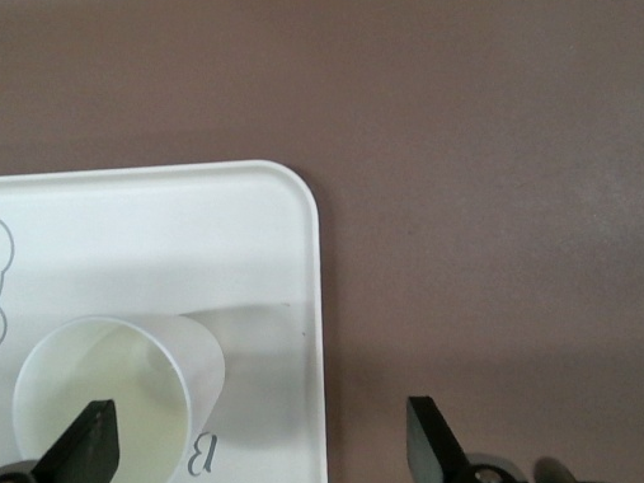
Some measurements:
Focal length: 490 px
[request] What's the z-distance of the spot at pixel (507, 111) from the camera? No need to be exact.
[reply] The depth is 0.26 meters.
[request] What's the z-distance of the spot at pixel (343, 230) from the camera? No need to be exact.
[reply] The depth is 0.27 meters.
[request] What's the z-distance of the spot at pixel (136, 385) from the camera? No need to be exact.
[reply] The depth is 0.27 meters.
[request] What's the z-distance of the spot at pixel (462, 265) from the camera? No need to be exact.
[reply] The depth is 0.26 meters.
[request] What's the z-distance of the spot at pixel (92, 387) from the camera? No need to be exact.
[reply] The depth is 0.24 meters.
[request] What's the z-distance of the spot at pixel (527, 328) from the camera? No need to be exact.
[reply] The depth is 0.26 meters.
